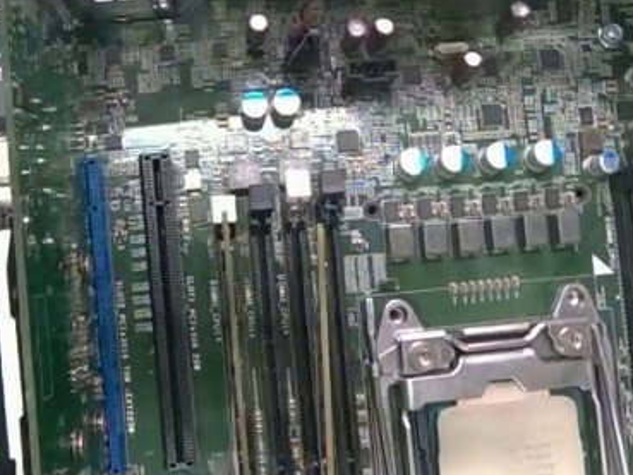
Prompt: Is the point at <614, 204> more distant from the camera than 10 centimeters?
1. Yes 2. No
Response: 1

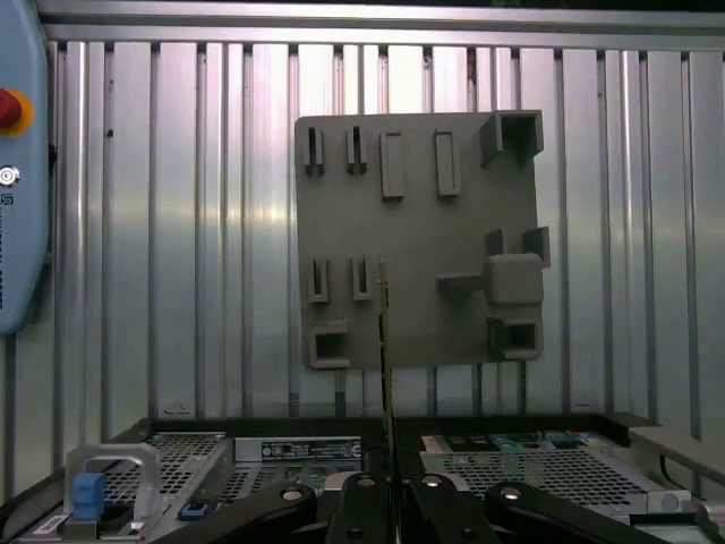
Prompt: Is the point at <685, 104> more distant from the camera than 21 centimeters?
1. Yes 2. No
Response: 1

